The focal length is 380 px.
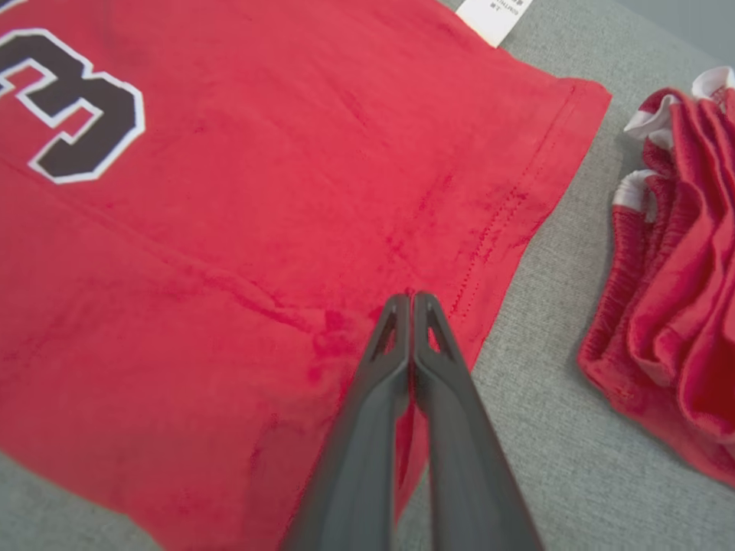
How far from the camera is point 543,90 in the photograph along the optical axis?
16.4 cm

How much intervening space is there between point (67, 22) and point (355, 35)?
116 millimetres

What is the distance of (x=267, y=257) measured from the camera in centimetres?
13.4

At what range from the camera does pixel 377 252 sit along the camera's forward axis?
5.47 inches

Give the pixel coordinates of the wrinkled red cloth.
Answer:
(214, 192)

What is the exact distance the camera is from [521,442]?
12.8cm

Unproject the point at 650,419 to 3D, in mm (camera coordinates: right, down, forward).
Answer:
(98, 50, 121)

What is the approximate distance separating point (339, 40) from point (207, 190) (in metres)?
0.089

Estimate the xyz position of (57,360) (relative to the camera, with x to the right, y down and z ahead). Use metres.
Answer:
(-0.090, 0.025, 0.114)

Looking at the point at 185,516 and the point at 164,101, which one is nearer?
the point at 185,516

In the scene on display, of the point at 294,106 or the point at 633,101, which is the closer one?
the point at 294,106

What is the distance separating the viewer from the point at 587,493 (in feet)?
0.415

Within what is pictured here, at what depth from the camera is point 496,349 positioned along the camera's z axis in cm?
13.6

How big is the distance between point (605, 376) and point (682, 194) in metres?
0.069

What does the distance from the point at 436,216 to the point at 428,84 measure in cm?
6.4

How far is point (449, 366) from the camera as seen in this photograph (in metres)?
0.078

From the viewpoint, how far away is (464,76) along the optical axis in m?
0.167

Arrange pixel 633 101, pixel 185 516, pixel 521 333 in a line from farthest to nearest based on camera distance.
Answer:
pixel 633 101, pixel 521 333, pixel 185 516
